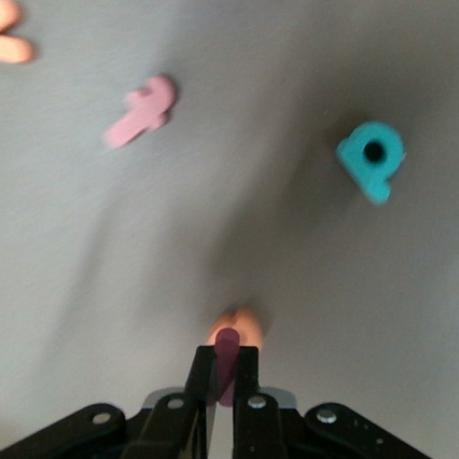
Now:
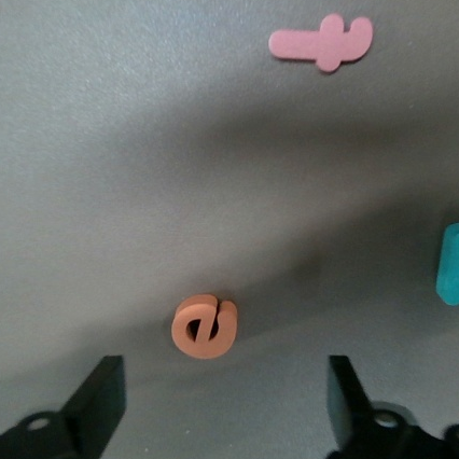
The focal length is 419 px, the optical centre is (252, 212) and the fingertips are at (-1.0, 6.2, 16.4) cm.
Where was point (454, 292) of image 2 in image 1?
[377, 189]
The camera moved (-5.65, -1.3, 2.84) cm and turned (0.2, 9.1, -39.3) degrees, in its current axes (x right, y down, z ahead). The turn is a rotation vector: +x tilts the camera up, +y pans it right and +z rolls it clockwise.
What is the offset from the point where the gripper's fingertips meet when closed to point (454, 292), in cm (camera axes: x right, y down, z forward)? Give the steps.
In image 1: (377, 189)
Lens distortion: small
Without the rotation = (377, 189) rotated by (-0.2, -9.1, 39.3) degrees = (299, 251)
Parallax in x = 299 - 454 = -155 px
Pixels from centre = 299 - 252 = 47 px
Depth = (focal length * move right - pixels from centre * move ahead) / parallax = (419 * (-5.65) - 47 * 2.84) / (-155) = (-2367.35 - 133.48) / (-155) = -2500.83 / (-155) = 16.1 cm
Right of the camera = (x - centre x) * depth / focal length = (454 - 252) * 16.1 / 419 = 7.8 cm
Down from the camera = (y - centre y) * depth / focal length = (292 - 212) * 16.1 / 419 = 3.1 cm
From the fingertips = (right, down, depth) - fingertips = (7.8, 3.1, 16.1) - (-1.0, 6.2, 16.4) = (8.8, -3.1, -0.3) cm
Between the fingers? no
